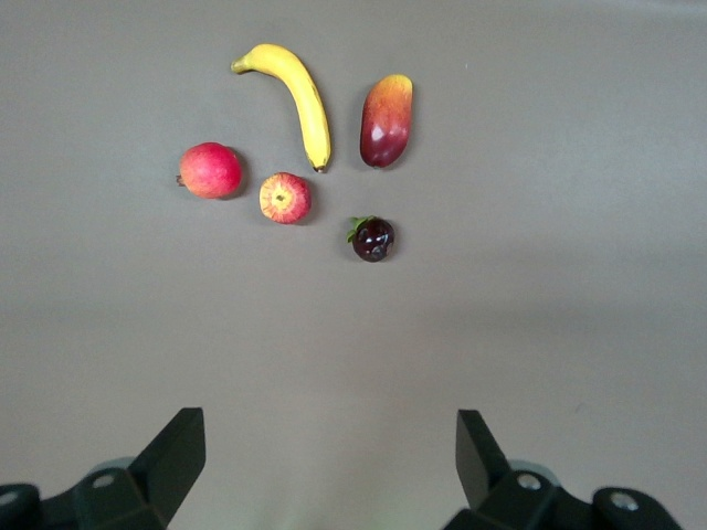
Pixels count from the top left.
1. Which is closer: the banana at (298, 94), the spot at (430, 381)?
The banana at (298, 94).
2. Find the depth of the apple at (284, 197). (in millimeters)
559 millimeters.
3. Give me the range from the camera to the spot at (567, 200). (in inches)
23.7 inches.
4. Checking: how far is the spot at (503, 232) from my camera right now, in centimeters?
61.3 centimeters.
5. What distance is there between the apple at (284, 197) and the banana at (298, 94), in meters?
0.138 meters.
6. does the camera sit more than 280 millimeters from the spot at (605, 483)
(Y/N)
Y.
